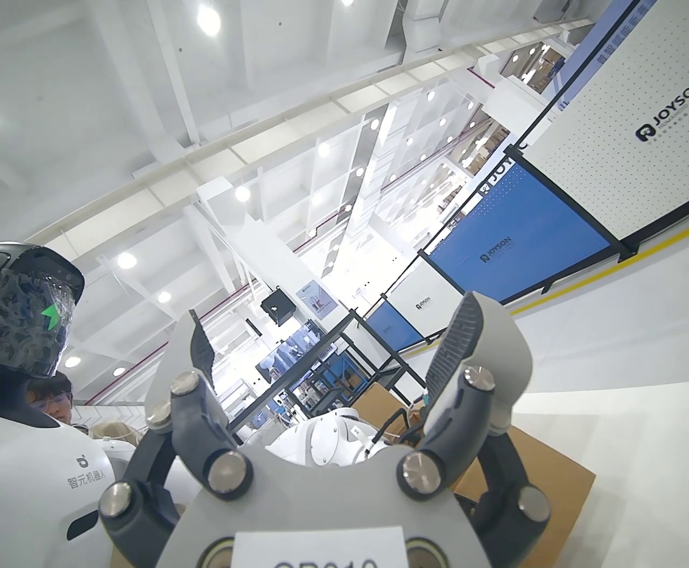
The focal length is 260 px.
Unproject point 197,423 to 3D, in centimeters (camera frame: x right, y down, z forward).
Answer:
(-3.8, 3.8, 7.1)

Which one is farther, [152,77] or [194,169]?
[194,169]

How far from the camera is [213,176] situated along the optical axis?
4.305 meters

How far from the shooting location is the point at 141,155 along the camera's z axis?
163.36 inches

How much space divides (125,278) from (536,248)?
19.766 feet

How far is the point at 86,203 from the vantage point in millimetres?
3958

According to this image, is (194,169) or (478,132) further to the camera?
(478,132)

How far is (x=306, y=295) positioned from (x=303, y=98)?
3.825 metres

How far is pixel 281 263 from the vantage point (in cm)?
446.8

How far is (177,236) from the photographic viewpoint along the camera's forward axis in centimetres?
491.2

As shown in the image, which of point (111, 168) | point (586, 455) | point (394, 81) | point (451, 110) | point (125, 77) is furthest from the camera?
point (451, 110)

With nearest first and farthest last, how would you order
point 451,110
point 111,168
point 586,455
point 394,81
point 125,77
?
point 586,455 < point 125,77 < point 111,168 < point 394,81 < point 451,110

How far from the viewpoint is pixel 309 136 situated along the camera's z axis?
470.4 centimetres

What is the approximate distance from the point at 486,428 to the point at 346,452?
345mm

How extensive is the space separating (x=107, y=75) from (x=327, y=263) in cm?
515.7

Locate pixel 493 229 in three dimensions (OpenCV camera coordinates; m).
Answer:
(1.528, -0.510, 2.453)

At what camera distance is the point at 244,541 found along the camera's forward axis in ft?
0.165

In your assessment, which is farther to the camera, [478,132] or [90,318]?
[478,132]

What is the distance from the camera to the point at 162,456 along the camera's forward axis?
76 mm

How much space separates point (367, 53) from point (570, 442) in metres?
6.816

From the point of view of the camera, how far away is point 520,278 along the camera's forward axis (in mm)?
2562

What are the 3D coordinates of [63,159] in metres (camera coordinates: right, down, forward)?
(-3.893, -1.783, 3.447)

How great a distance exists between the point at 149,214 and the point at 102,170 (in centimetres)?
106.0
